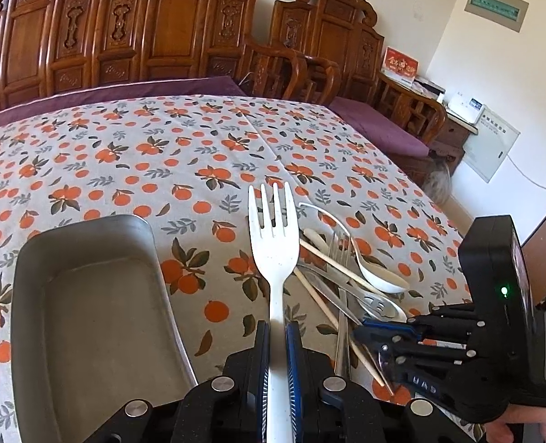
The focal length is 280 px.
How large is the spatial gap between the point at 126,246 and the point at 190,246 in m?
0.066

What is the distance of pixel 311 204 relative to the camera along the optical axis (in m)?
0.370

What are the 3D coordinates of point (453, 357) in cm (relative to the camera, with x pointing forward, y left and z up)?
(14.1, -12.0, -8.6)

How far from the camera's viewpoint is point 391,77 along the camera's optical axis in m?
1.502

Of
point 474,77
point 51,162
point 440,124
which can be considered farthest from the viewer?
point 474,77

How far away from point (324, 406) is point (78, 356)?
0.197m

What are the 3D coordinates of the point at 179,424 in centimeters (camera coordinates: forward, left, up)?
(5.4, 2.5, -5.0)

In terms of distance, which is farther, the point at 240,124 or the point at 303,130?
the point at 303,130

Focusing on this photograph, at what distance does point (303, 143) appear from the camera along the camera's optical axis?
52.6cm

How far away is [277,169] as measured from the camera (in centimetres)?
42.3

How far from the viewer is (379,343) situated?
19.7 cm

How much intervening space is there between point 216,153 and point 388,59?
1578mm

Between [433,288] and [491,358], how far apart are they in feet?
0.705

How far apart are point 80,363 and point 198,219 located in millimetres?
194

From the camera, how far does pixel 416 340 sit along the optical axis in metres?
0.188

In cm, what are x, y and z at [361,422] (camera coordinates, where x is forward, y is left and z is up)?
(5.5, -2.3, -5.1)

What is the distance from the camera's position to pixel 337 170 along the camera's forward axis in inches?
18.62

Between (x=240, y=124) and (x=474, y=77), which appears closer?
(x=240, y=124)

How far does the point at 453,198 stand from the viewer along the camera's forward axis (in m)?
1.643

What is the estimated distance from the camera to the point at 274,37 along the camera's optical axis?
3.806ft

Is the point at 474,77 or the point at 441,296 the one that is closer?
the point at 441,296

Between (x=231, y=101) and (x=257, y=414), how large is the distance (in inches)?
26.17

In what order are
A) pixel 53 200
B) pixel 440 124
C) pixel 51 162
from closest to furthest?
1. pixel 53 200
2. pixel 51 162
3. pixel 440 124
